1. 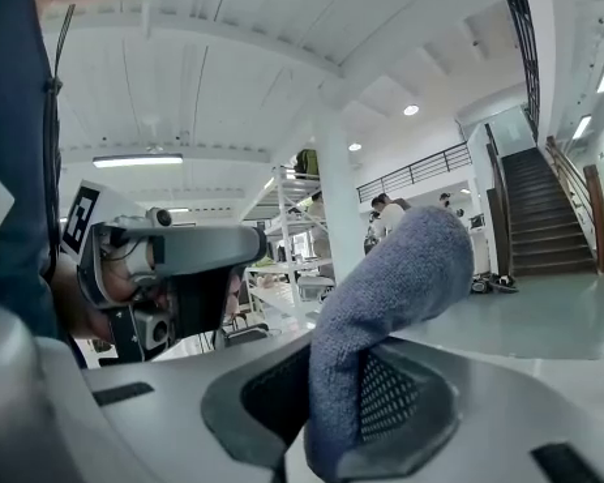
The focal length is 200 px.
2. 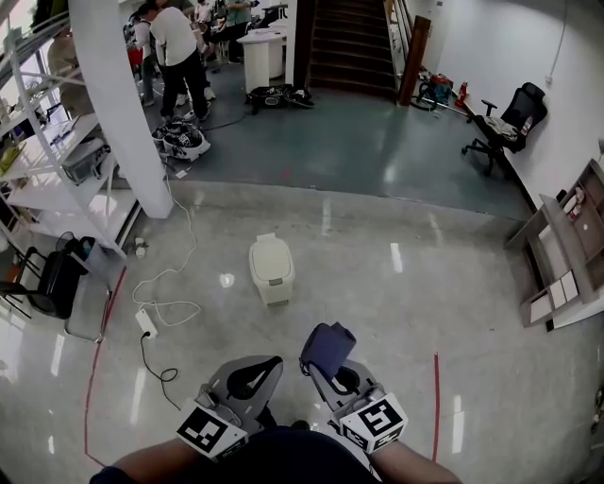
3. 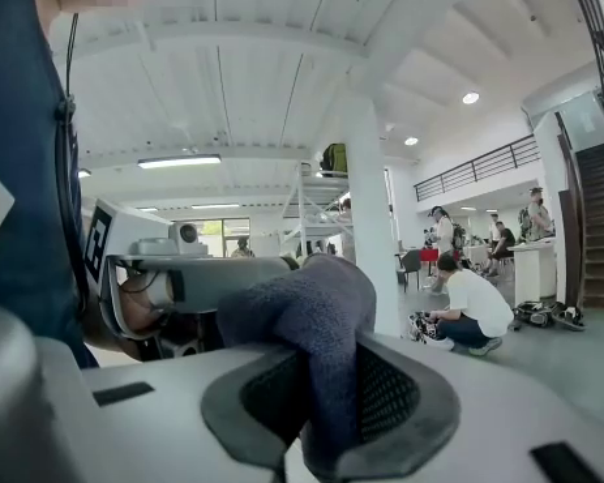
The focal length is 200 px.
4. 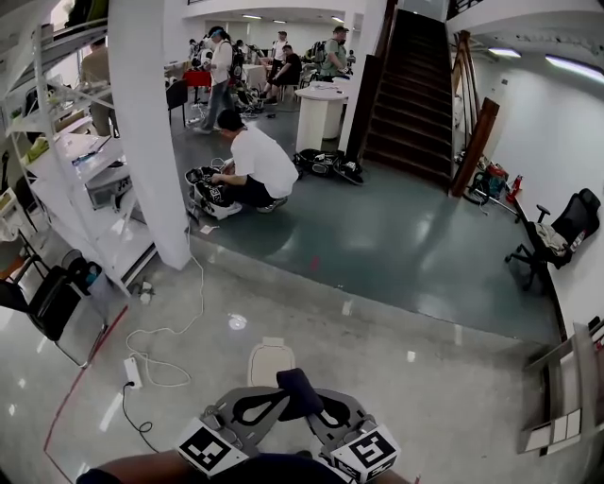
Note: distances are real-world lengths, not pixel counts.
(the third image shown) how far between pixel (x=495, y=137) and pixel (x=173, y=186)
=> about 9.16 metres
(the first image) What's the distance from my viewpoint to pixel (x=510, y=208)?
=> about 2.46 metres
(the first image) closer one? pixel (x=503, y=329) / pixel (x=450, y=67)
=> pixel (x=503, y=329)
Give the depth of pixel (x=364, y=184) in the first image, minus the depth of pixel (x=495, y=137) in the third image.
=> 4.90 metres
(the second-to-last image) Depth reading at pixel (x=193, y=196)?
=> about 4.46 metres
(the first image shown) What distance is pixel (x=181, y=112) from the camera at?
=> about 1.95 metres
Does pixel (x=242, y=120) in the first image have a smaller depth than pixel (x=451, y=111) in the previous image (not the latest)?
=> yes
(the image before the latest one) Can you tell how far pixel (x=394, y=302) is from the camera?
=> about 1.46 metres
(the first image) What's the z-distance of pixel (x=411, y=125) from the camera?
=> about 6.28 metres
